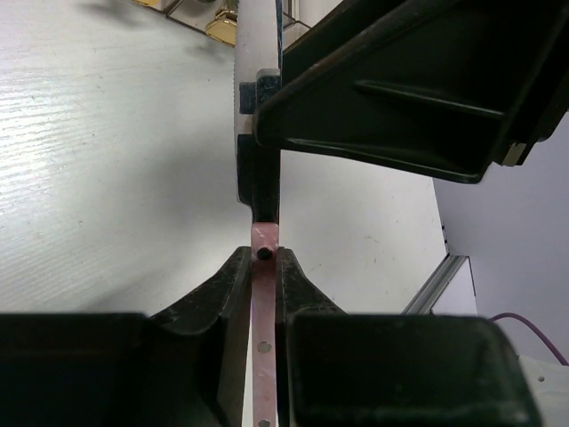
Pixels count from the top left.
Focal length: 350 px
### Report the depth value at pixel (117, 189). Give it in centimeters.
24.2 cm

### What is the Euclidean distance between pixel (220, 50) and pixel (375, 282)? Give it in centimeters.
34.3 cm

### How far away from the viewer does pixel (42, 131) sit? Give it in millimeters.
211 mm

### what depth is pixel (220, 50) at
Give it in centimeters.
30.5 cm

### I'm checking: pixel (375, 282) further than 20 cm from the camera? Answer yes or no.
yes

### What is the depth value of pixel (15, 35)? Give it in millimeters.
203 mm

